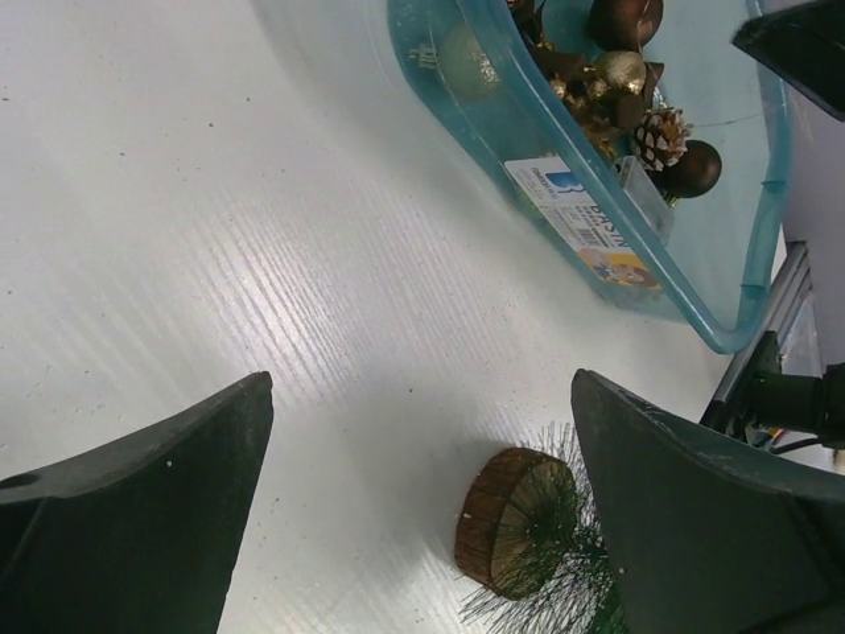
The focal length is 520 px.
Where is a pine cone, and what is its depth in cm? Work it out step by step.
Position in the image: (658, 141)
Endpoints: (662, 108), (662, 169)
Span in the image = 169 − 108 = 61 px
Real span ≈ 4.4 cm
Depth = focal length × real span / span in the image = 520 × 4.4 / 61 = 37.5 cm
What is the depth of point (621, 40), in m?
0.348
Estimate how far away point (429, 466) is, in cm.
27.3
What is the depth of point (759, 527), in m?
0.065
